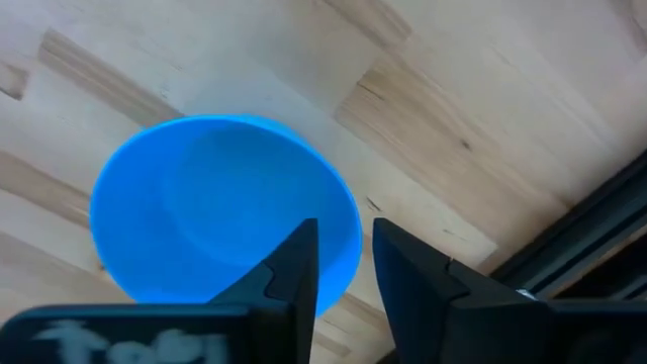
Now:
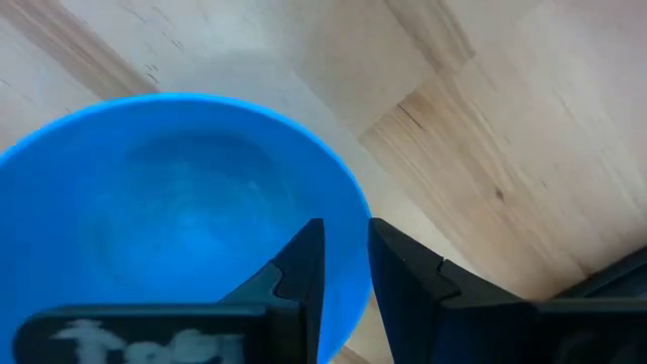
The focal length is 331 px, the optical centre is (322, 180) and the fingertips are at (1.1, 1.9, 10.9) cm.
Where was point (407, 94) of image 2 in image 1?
[364, 73]
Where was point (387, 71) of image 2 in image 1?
[343, 57]
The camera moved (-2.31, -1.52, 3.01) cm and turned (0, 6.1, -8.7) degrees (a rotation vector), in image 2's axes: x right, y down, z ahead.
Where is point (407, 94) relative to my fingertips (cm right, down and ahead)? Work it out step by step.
Same point in image 1: (364, 73)
Lens distortion: small
With the camera's turn undone = (364, 73) rotated by (0, -6.1, 8.7) degrees = (344, 79)
Shift in x = 344 − 407 = -63 px
Pixels from centre = 344 − 322 = 22 px
Depth = (focal length × move right − pixels from centre × move ahead) / shift = (331 × (-2.31) − 22 × 3.01) / (-63) = (-764.61 − 66.22) / (-63) = -830.83 / (-63) = 13.2 cm
Right of the camera = (x − centre x) × depth / focal length = (407 − 322) × 13.2 / 331 = 3.4 cm
Down from the camera = (y − centre y) × depth / focal length = (94 − 180) × 13.2 / 331 = -3.4 cm
Offset = (right, down, depth) − fingertips = (3.4, -3.4, 13.2) − (1.1, 1.9, 10.9) = (2.3, -5.3, 2.3) cm
Would closing now pinch that exact spot? no
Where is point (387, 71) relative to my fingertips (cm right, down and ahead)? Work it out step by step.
Same point in image 1: (343, 57)
Lens distortion: small
With the camera's turn undone = (343, 57) rotated by (0, -6.1, 8.7) degrees = (326, 59)
Shift in x = 326 − 387 = -61 px
Pixels from centre = 326 − 322 = 4 px
Depth = (focal length × move right − pixels from centre × move ahead) / shift = (331 × (-2.31) − 4 × 3.01) / (-61) = (-764.61 − 12.04) / (-61) = -776.65 / (-61) = 12.7 cm
Right of the camera = (x − centre x) × depth / focal length = (387 − 322) × 12.7 / 331 = 2.5 cm
Down from the camera = (y − centre y) × depth / focal length = (71 − 180) × 12.7 / 331 = -4.2 cm
Offset = (right, down, depth) − fingertips = (2.5, -4.2, 12.7) − (1.1, 1.9, 10.9) = (1.4, -6.1, 1.8) cm
Would closing now pinch that exact spot? no
